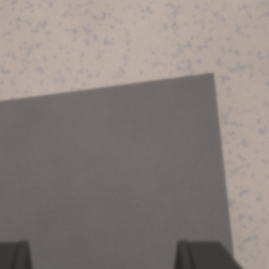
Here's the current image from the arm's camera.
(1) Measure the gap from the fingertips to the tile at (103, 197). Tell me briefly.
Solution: The distance from the fingertips to the tile at (103, 197) is 2.3 centimetres.
